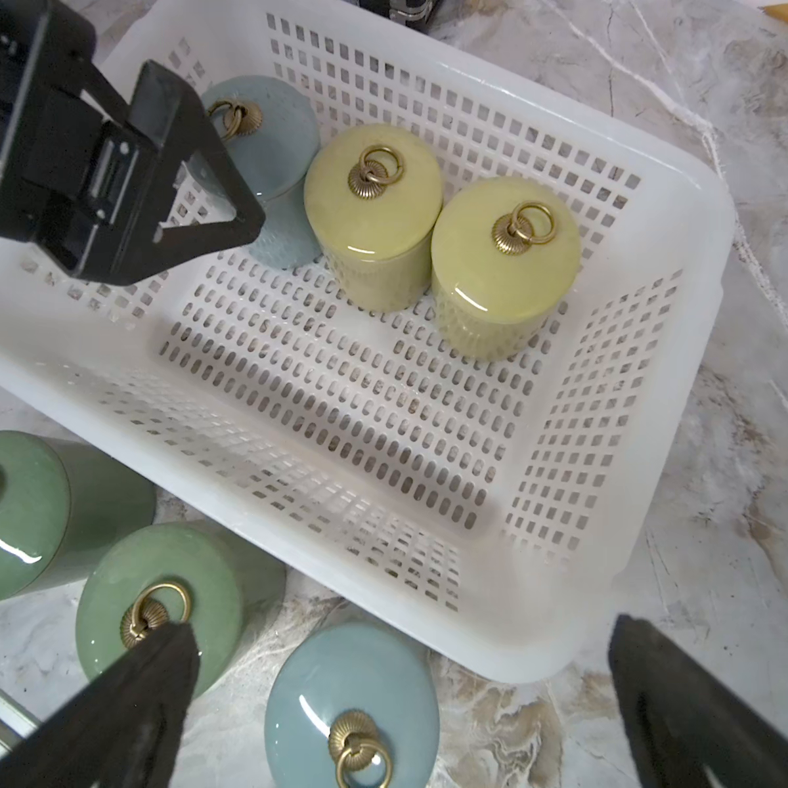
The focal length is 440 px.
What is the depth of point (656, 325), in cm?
23.6
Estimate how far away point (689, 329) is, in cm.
21.8
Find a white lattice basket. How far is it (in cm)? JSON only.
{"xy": [452, 485], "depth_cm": 30.6}
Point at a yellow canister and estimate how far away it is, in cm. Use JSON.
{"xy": [504, 236], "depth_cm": 23.2}
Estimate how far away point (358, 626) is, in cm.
20.9
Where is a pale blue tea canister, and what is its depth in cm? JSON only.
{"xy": [259, 110], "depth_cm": 24.7}
